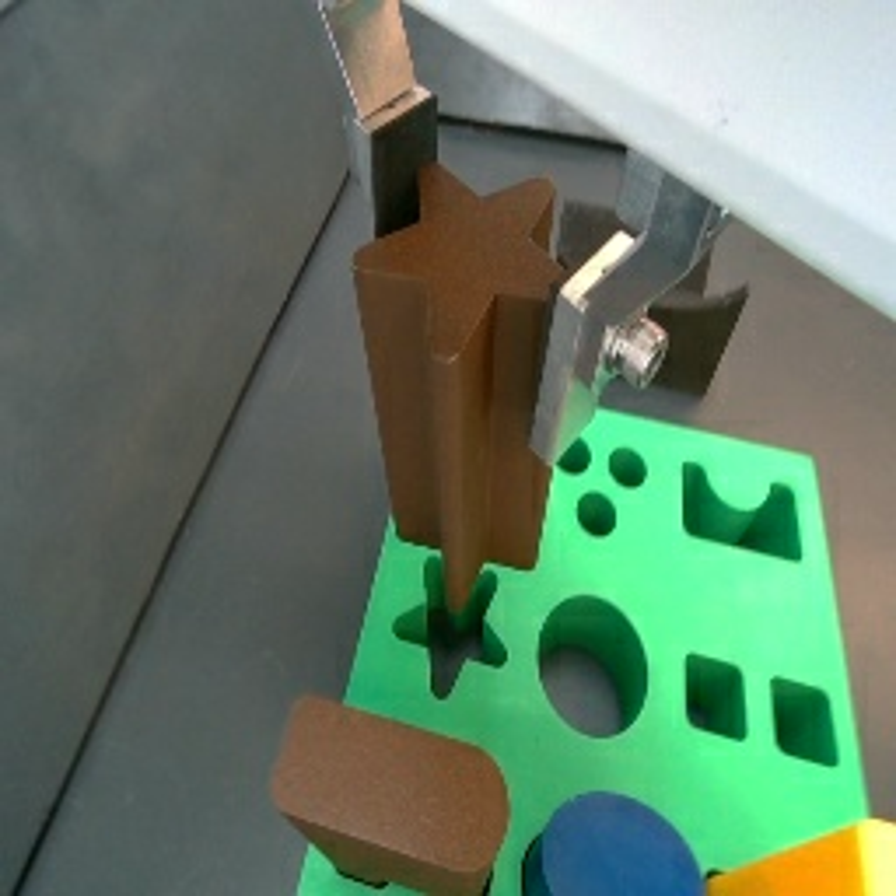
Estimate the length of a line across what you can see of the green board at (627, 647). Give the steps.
Physical size: about 24.1 cm
Edges: (346, 691), (834, 615)
Size in pixels = sqrt((834 - 346)^2 + (691 - 615)^2) = 494 px
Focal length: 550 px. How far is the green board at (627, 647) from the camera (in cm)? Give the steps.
Depth = focal length * physical size / size in pixels = 550 * 24.1 / 494 = 26.8 cm
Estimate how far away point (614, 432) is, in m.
0.321
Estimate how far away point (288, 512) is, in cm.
35.9
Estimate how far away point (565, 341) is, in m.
0.110
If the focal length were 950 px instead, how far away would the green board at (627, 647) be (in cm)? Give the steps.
Depth = focal length * physical size / size in pixels = 950 * 24.1 / 494 = 46.3 cm
